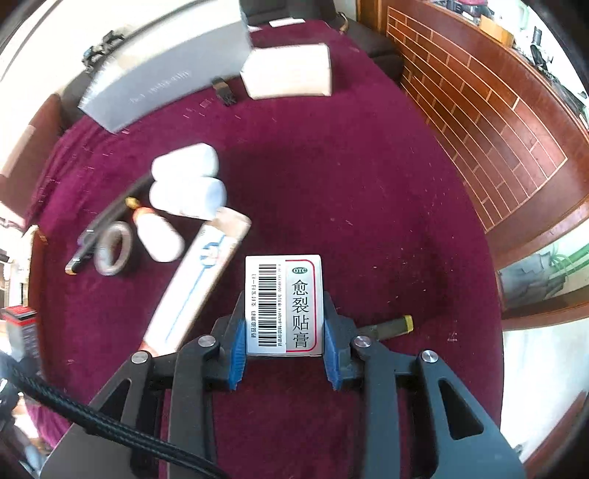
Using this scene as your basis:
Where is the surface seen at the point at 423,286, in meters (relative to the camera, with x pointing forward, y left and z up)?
(0.141, -0.102, -0.032)

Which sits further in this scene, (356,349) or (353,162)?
(353,162)

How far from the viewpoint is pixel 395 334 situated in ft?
0.415

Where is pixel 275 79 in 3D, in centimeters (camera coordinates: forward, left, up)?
(21.2, 0.9, 18.7)

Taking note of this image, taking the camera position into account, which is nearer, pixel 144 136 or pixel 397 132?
pixel 397 132

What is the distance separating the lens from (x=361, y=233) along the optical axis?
0.163 meters

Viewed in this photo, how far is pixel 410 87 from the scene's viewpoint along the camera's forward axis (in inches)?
26.54

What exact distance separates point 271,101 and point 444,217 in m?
0.223

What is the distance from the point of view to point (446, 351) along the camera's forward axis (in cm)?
12.0

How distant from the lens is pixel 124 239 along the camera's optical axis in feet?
0.610

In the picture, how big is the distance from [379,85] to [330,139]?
0.416 ft

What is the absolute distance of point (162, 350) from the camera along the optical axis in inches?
5.53

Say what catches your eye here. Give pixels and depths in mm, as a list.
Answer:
- black marker (387,325): 129 mm
- long orange-and-white carton (194,283): 153 mm
- small white medicine box (283,306): 94 mm

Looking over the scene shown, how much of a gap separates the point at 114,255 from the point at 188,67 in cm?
26.1

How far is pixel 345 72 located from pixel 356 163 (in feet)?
0.556

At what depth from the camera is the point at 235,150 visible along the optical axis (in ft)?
0.697

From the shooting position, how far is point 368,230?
16.3 centimetres

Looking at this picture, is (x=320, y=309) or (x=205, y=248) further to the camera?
(x=205, y=248)
